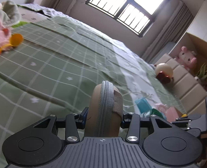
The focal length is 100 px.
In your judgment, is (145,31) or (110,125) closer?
(110,125)

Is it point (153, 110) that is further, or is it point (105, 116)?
point (153, 110)

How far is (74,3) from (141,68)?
1.707 metres

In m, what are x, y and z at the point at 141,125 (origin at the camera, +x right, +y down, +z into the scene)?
(0.038, 0.042, 0.093)

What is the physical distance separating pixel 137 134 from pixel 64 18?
967 mm

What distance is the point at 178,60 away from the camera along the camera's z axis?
1.244 meters

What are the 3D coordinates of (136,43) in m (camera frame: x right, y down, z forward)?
(0.718, -0.875, 2.019)

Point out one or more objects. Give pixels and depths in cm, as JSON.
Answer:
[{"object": "tan zip pouch", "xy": [104, 107], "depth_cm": 9.1}]

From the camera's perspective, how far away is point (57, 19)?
0.583 meters

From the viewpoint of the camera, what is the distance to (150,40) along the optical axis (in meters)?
1.948

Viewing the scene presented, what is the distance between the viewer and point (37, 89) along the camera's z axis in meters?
0.165

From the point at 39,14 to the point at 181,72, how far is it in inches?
58.76

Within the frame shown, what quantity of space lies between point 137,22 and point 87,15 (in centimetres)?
104.8

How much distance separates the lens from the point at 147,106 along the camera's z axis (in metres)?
0.247

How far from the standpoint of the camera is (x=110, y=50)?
66.5cm

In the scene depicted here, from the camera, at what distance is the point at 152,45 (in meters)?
1.923

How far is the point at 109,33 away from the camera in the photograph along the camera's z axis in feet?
6.192

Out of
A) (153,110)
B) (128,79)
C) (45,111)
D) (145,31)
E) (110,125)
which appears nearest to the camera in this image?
(110,125)
